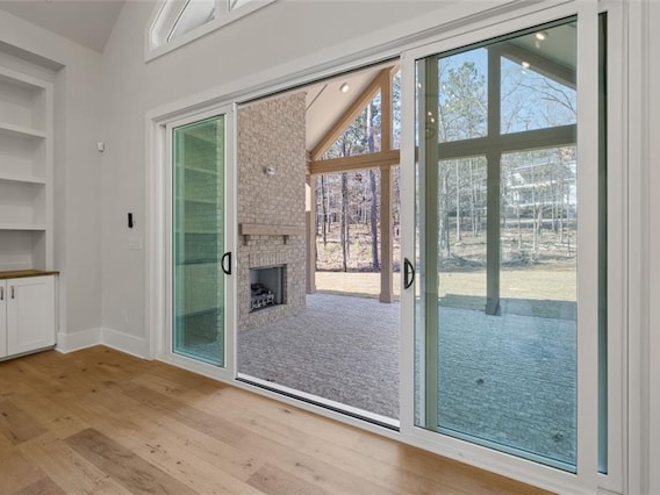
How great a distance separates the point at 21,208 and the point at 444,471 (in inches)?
182

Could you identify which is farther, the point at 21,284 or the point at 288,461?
the point at 21,284

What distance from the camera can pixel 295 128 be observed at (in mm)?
5764

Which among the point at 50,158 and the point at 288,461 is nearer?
the point at 288,461

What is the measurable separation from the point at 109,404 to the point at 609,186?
3202mm

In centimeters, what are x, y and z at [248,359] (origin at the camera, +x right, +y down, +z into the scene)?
(-83, 114, 349)

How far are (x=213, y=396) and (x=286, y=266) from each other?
307cm

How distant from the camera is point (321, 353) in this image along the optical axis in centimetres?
364

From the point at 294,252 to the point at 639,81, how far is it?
4.74 m

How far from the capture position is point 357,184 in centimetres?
1026

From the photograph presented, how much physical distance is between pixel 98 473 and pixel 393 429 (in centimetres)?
157

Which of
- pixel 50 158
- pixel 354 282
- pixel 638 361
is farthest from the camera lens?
pixel 354 282

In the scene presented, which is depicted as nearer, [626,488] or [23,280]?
[626,488]

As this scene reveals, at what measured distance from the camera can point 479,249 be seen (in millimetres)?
1826

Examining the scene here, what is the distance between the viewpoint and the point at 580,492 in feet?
5.13

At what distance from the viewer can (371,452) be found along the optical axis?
6.24 ft

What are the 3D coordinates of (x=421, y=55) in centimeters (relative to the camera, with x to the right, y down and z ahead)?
(51, -108, 194)

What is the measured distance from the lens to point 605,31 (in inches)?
61.0

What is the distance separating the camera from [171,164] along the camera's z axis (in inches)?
129

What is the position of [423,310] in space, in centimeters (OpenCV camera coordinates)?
(53, 36, 197)

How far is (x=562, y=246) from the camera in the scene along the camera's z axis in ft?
5.43

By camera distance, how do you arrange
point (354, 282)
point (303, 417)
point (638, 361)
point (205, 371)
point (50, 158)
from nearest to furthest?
point (638, 361), point (303, 417), point (205, 371), point (50, 158), point (354, 282)

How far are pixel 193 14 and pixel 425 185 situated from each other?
288 centimetres
